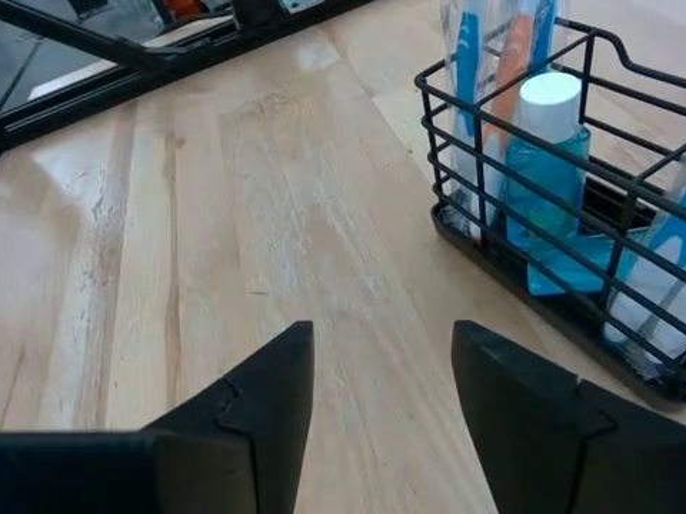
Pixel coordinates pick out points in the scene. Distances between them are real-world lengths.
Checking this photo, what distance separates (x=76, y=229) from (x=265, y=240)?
194 millimetres

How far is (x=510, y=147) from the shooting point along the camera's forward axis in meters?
0.204

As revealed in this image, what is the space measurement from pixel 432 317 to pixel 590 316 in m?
0.075

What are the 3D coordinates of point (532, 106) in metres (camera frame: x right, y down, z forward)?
(0.074, -0.059, 0.181)

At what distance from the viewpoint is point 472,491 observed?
18.8 cm

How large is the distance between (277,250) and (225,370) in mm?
90

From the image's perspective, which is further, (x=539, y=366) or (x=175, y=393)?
(x=175, y=393)

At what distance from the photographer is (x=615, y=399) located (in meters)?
0.068

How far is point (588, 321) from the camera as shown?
0.209 meters

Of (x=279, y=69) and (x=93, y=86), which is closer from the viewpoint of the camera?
(x=279, y=69)

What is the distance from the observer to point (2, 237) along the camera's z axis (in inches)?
16.71

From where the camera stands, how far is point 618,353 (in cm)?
19.6

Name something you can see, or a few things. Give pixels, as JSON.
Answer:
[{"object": "teal bottle", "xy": [545, 187]}, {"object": "small black wire basket", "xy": [622, 244]}]

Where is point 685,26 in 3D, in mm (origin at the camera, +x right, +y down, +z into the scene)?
(264, -178, 357)

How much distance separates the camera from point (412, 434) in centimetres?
21.0

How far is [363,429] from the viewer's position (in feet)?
0.713

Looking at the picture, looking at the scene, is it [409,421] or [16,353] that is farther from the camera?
[16,353]

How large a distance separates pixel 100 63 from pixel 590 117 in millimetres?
603
